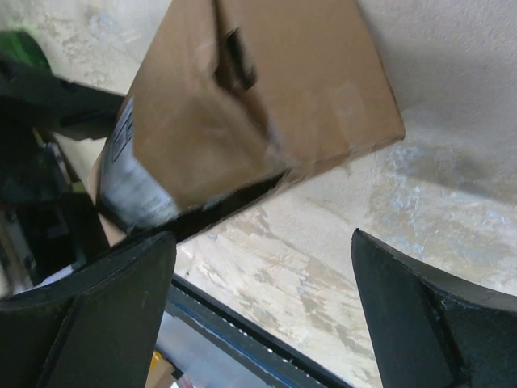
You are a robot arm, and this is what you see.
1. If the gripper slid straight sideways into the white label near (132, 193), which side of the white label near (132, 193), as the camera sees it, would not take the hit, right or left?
left
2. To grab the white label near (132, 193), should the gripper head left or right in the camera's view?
left
